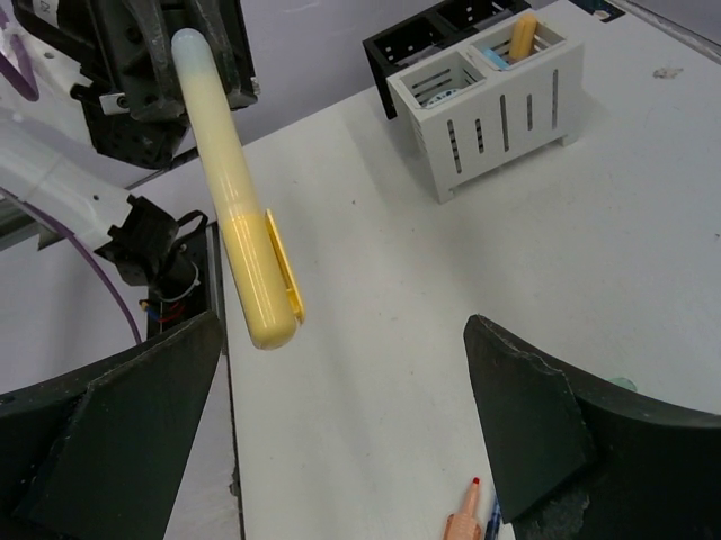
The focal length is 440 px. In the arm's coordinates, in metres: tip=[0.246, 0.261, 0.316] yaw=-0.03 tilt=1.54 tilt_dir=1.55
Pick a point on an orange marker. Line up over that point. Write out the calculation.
Orange marker: pixel (456, 523)
Spot straight below the gripper: (453, 499)
Gap right in the picture ~ 0.002 m
Gap up in the picture ~ -0.021 m
Picture right, in the arm's axes = (cos(yaw), sin(yaw)) = (cos(-0.03), sin(-0.03)) = (1.000, -0.030)
Picture up, in the arm's axes = (-sin(yaw), cos(yaw)) = (0.030, 1.000)
Move = gap right * picture right + gap up * picture up = 0.002 * (1.000, -0.030) + (-0.021) * (0.030, 1.000) = (0.001, -0.021) m
Goal = tip + move = (0.246, 0.261) + (0.001, -0.021) = (0.247, 0.240) m
Distance to move = sqrt(0.001**2 + (-0.021)**2) = 0.021 m
Lined up already (within 0.02 m)? 0.021 >= 0.02, so no
